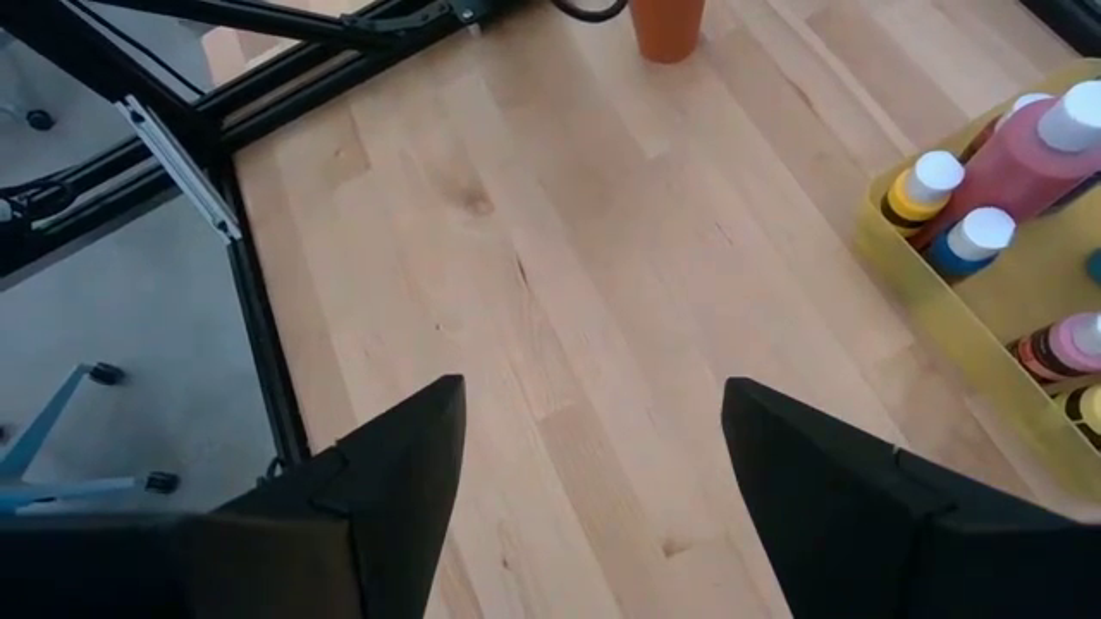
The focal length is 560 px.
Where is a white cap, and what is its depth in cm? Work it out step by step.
Pixel: (1069, 128)
Edge pixels: (1069, 91), (1069, 152)
Size in the image = 152 - 91 = 61 px
Actual size ≈ 3.0 cm
Distance = focal length × actual size / size in the image = 560 × 3.0 / 61 = 27.5 cm
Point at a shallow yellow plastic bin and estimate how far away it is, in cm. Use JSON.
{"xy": [1034, 289], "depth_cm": 40.0}
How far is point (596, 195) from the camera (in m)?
0.498
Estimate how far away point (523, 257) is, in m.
0.495
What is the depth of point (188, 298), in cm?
161.4
